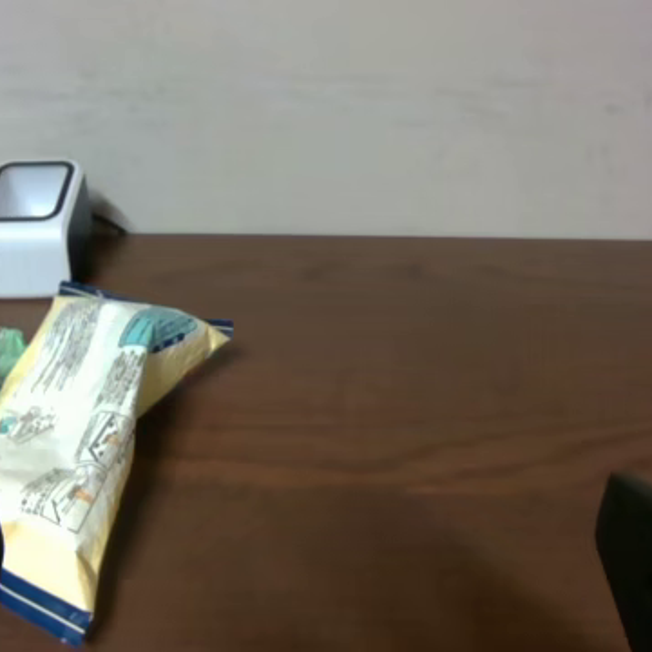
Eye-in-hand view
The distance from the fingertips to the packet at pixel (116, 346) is 25.3 centimeters.
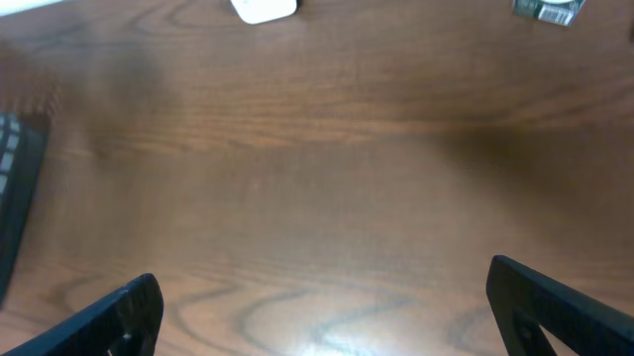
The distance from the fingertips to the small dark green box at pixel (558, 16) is 43.3 centimeters.
